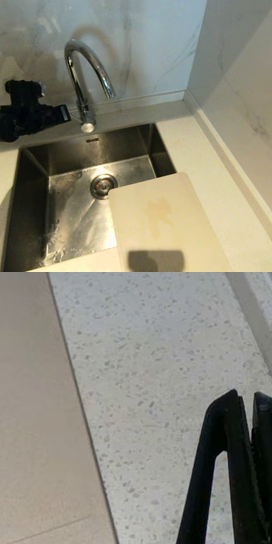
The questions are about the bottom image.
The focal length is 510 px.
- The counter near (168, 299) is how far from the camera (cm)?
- Around 39.2 cm.
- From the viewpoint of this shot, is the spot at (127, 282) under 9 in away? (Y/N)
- N.
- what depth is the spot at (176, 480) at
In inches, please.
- Around 12.6 in.
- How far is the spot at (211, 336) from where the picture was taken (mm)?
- Around 368 mm.
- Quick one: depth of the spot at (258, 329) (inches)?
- Around 13.6 in.
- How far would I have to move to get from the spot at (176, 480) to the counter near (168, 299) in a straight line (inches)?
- Around 5.8 in.
